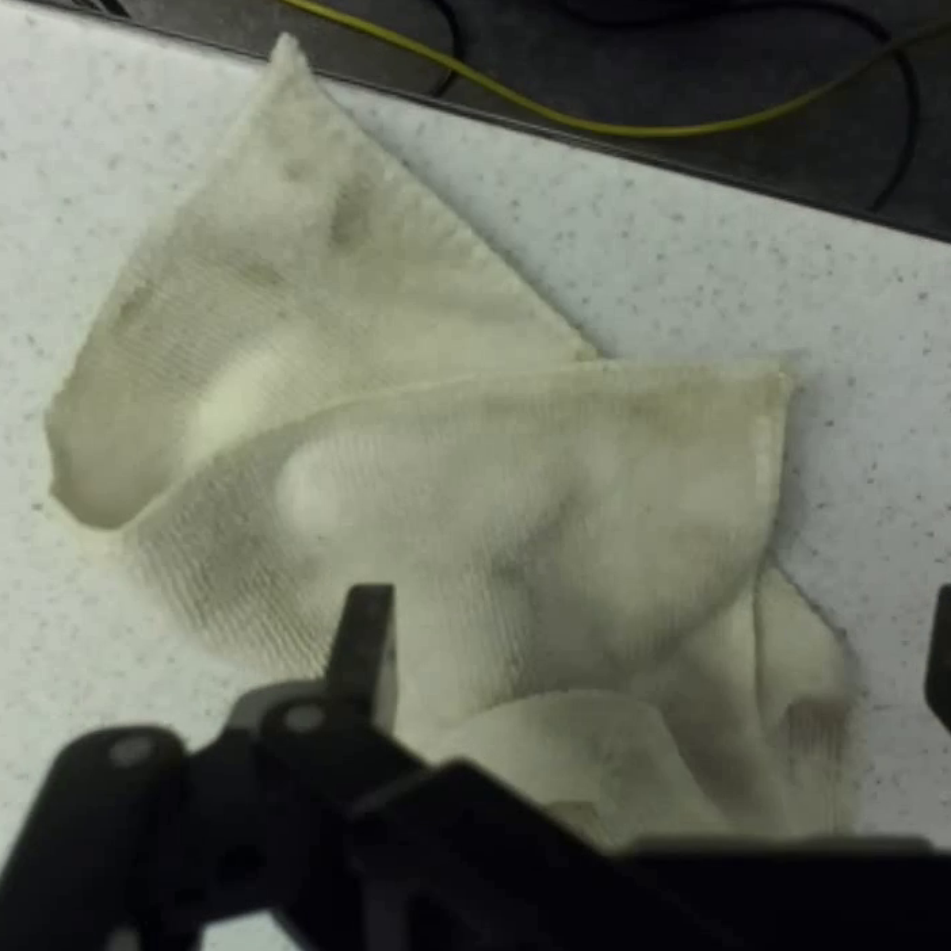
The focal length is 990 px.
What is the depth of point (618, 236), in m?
0.231
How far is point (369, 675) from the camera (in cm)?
12.8
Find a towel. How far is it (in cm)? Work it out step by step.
Location: (337, 417)
Edges: (126, 268), (846, 744)
Size in pixels = sqrt((846 - 126)**2 + (744 - 268)**2) = 863 px
Real size ~ 21.4 cm
Distance from the camera = focal length * real size / size in pixels = 990 * 21.4 / 863 = 24.5 cm
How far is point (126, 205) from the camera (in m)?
0.230
